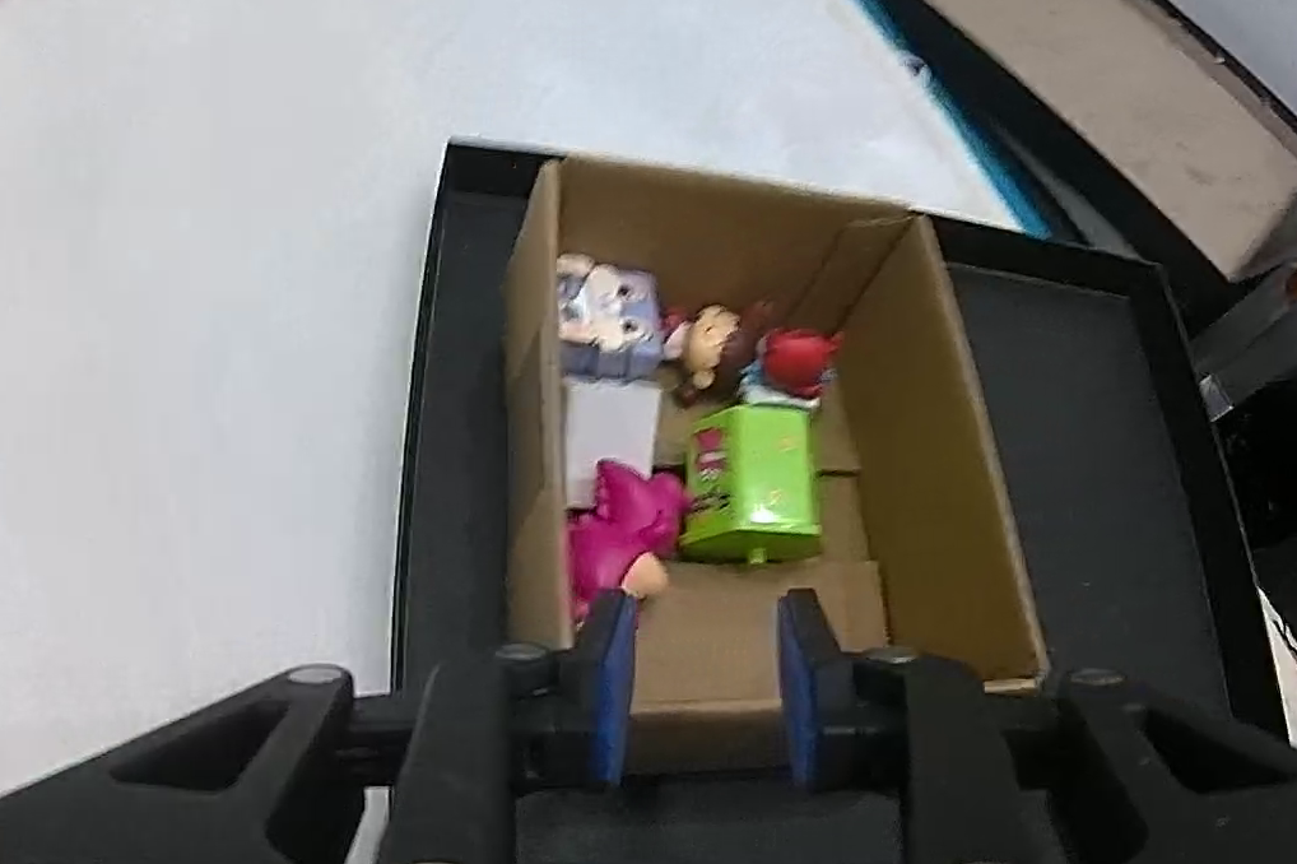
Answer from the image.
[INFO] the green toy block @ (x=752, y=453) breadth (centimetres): 4.8
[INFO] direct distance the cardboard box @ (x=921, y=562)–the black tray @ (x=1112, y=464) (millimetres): 187
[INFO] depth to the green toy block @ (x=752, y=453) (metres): 0.352
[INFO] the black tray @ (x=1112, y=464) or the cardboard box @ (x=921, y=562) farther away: black tray
